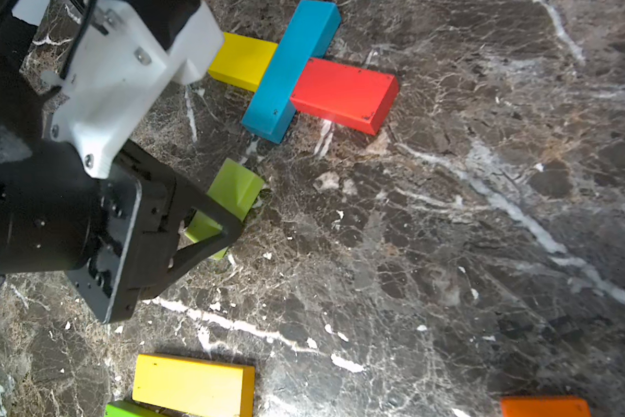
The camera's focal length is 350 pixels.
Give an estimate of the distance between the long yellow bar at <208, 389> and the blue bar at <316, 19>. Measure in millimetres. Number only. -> 234
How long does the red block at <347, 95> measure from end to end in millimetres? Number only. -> 62
